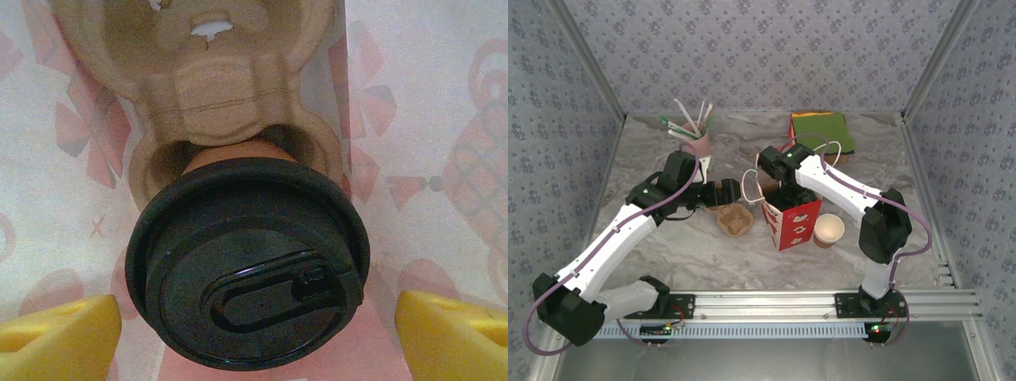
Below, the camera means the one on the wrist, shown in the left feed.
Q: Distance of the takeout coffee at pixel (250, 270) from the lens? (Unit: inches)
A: 3.2 inches.
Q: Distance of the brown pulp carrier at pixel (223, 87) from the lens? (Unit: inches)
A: 4.3 inches.
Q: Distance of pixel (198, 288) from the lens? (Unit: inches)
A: 3.3 inches.
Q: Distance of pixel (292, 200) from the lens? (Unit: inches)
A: 3.4 inches.
